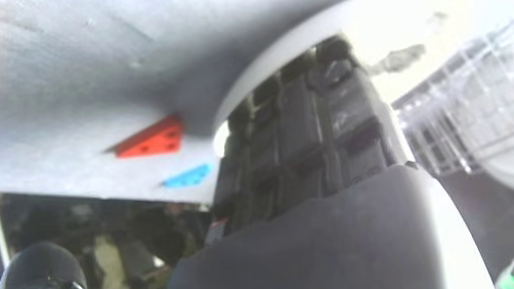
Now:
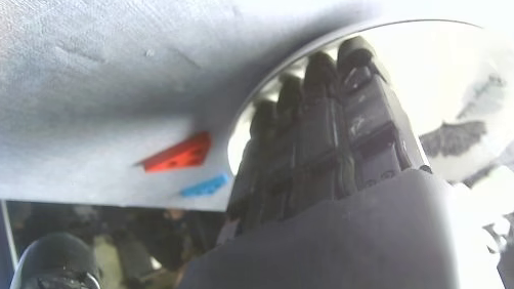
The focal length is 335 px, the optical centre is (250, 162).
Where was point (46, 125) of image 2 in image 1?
out of view
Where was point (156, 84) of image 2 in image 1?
[107, 59]
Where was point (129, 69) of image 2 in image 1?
[73, 41]
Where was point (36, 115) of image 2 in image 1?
out of view
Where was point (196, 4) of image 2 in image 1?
out of view
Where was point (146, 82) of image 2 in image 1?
[96, 56]
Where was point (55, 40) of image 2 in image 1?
out of view
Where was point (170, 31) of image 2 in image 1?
out of view
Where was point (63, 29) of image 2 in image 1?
out of view
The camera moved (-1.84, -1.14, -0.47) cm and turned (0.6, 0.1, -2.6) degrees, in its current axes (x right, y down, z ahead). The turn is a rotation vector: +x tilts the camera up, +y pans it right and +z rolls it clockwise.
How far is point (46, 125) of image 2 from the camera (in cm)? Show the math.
Match in image 1: out of view, so can't triangulate
Estimated depth ≈ 15.2 cm
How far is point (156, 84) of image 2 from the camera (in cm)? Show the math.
Match in image 1: (107, 59)
Lens distortion: small
Corrected for the turn = (107, 59) rotated by (-0.6, -0.1, 2.6) degrees = (112, 56)
Parallax in x = 112 − 156 = -44 px
Pixels from centre = 112 − 250 = -138 px
Depth = (focal length × move right − pixels from centre × move ahead) / parallax = (335 × (-1.84) − (-138) × (-0.47)) / (-44) = (-616.4 − 64.86) / (-44) = -681.26 / (-44) = 15.5 cm
